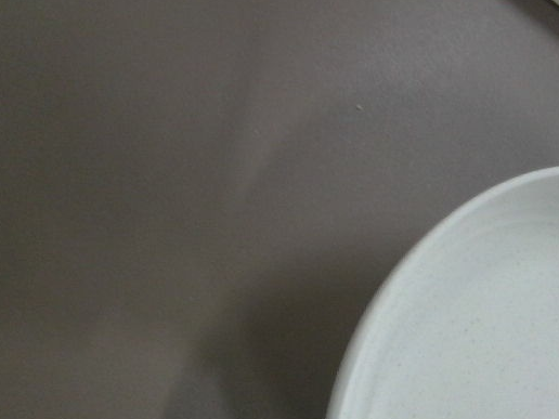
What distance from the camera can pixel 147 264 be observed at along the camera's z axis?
182mm

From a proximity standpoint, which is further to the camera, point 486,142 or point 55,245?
point 486,142

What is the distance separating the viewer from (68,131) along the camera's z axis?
0.176m

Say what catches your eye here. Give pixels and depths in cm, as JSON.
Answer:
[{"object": "plate", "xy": [504, 349], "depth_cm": 19.1}]

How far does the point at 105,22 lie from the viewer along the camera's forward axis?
0.181 meters

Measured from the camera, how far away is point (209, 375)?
0.612 feet

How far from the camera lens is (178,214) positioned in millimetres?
186

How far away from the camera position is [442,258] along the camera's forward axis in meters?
0.176

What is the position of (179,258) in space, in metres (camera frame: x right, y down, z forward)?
(-0.037, 0.018, 0.185)

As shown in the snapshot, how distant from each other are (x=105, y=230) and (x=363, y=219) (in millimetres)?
101

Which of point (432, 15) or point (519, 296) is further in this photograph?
point (432, 15)

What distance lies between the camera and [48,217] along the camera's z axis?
17.3 centimetres

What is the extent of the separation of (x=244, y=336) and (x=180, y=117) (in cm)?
8.6

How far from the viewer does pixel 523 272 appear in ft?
0.636

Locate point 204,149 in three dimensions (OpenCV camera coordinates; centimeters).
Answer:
(-2.8, -2.2, 19.0)

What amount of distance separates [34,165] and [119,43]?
5.2cm

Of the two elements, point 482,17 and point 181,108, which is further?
point 482,17
